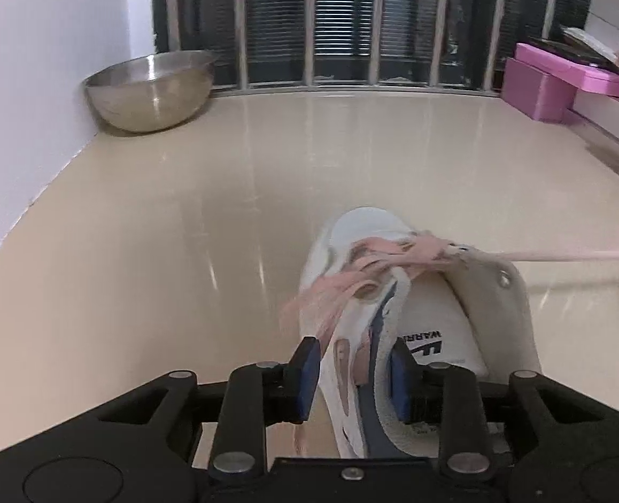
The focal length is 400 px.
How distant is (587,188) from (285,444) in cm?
46.2

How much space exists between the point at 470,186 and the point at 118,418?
0.409m

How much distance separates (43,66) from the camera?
39.4 centimetres

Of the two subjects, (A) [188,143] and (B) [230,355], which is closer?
(B) [230,355]

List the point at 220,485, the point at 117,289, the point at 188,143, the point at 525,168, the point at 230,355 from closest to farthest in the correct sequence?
the point at 220,485
the point at 230,355
the point at 117,289
the point at 525,168
the point at 188,143

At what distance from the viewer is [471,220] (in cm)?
35.4

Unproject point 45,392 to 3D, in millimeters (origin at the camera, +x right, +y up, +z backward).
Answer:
(-176, -90, -209)

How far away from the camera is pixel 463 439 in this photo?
0.193 ft

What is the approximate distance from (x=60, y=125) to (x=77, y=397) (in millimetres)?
420

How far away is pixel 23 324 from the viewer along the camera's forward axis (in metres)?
0.254

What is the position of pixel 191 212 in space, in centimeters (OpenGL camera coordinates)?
(-11.4, 3.7, -37.1)

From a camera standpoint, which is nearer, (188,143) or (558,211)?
(558,211)

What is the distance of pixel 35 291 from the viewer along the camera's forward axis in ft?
0.930

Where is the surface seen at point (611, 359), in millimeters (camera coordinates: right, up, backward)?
(208, -76, -212)

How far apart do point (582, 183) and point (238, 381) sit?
1.670ft

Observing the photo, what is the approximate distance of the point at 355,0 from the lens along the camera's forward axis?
62.6 cm

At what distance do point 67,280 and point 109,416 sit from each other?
0.280 metres

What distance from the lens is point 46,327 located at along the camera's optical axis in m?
0.253

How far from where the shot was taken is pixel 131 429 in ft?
0.204

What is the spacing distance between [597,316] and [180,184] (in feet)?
1.371

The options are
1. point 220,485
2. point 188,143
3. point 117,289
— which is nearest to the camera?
point 220,485

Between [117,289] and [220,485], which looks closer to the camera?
[220,485]

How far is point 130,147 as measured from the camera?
1.698 feet
